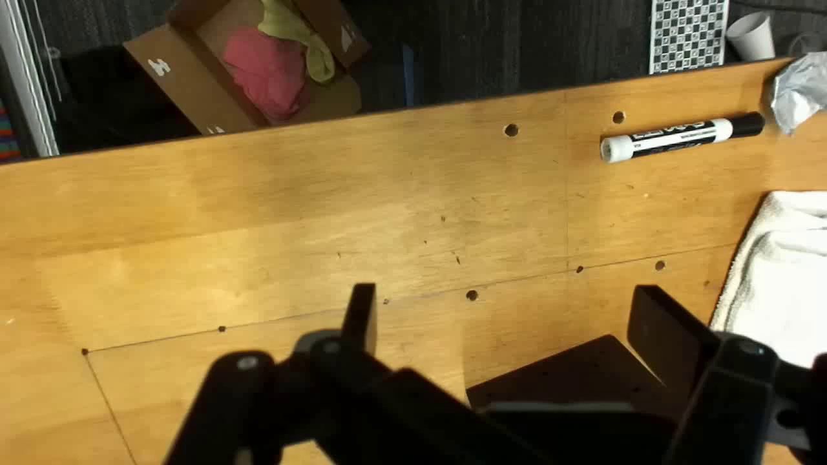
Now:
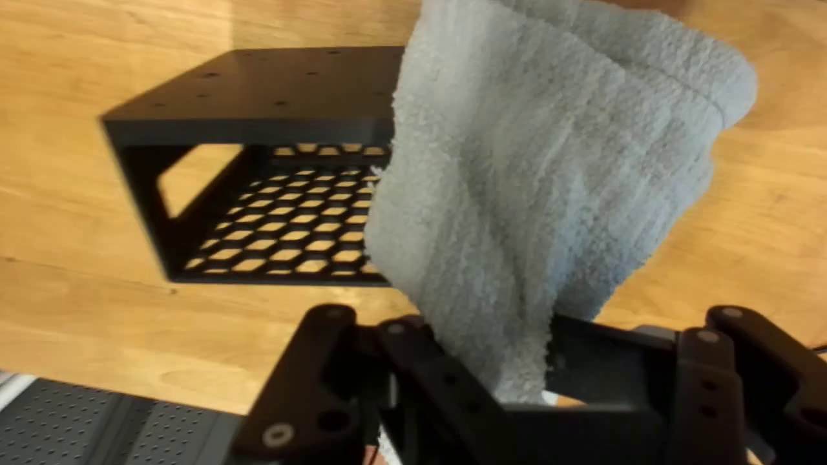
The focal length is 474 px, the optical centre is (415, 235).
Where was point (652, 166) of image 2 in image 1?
out of view
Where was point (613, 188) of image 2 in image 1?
out of view
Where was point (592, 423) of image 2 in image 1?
on the gripper
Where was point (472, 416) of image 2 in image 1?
on the gripper
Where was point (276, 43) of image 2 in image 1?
[492, 376]
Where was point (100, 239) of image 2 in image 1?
out of view
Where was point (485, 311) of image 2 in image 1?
out of view
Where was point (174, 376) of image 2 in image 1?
out of view
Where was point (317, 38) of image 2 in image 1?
[520, 363]
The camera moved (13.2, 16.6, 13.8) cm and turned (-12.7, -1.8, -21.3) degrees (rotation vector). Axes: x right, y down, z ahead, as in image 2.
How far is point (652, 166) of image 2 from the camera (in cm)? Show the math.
Same point in image 1: out of view, so can't triangulate
Depth by eye ~ 13.2 cm
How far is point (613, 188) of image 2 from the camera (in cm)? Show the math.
Same point in image 1: out of view, so can't triangulate
Depth by eye ~ 13.2 cm
